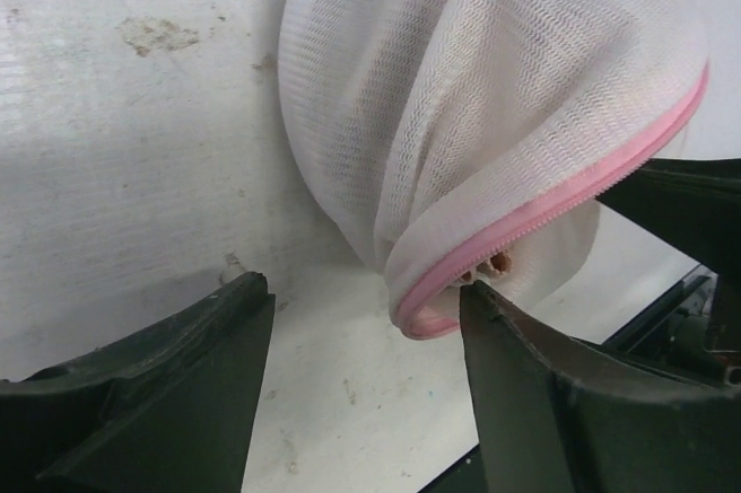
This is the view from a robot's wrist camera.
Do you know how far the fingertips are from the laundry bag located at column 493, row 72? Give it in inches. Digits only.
2.8
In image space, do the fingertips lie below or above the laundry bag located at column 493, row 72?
below
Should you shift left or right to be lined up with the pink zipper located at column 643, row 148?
right
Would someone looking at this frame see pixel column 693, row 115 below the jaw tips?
no
